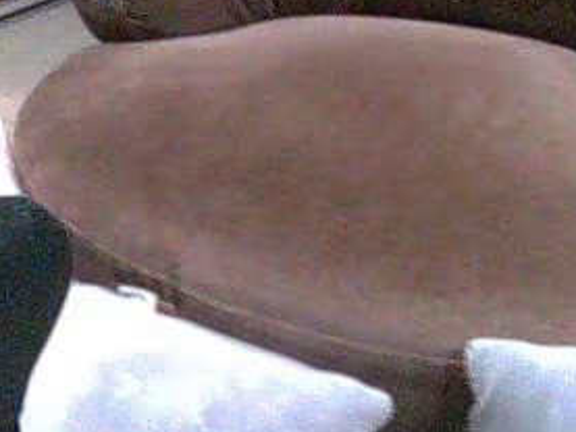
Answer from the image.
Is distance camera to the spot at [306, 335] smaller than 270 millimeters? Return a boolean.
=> false
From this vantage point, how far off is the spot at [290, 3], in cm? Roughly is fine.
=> 101 centimeters from the camera.
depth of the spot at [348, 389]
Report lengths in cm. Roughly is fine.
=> Depth: 53 centimeters.
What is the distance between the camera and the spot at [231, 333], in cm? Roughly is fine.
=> About 59 centimeters from the camera.
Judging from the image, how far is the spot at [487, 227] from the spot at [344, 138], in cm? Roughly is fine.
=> 14 centimeters
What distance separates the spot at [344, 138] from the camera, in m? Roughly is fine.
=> It's about 0.68 meters away.
